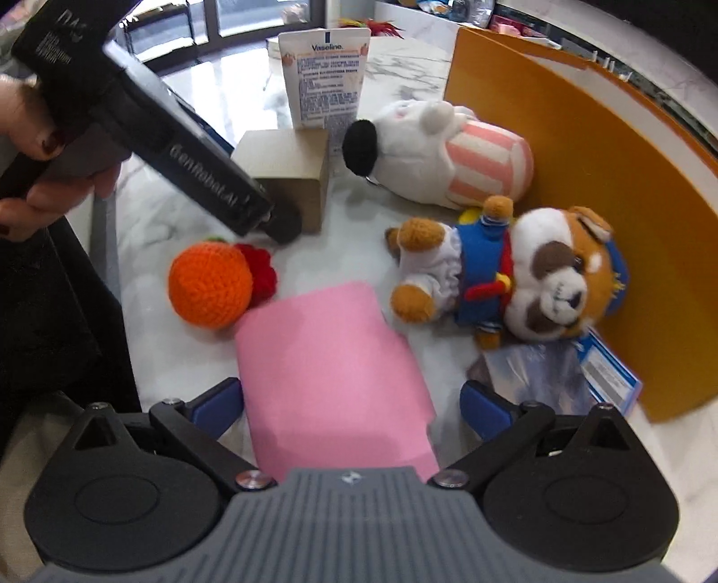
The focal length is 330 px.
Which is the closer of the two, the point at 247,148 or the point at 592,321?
the point at 592,321

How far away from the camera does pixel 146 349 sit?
160mm

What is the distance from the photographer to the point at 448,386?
0.520 feet

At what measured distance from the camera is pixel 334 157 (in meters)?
0.229

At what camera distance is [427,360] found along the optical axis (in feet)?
0.544

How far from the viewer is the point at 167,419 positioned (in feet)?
0.249

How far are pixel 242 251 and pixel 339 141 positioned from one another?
0.376 feet

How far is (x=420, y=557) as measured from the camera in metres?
0.037

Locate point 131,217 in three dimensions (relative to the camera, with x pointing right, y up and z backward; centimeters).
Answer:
(-17.4, 6.7, -21.5)

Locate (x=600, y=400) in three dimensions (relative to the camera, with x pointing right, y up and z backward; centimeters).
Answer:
(13.6, -5.4, -14.4)

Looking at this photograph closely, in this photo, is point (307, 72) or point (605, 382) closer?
point (605, 382)

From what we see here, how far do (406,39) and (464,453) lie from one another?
725 mm

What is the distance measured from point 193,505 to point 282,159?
177 millimetres

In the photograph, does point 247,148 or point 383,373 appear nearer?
point 383,373

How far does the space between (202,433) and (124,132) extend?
99 mm

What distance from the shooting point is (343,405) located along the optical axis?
12.0 cm

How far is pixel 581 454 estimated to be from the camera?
0.184 feet

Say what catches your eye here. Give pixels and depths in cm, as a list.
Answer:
- pink case [332,372]: 13.6 cm
- raccoon plush [507,274]: 14.0 cm
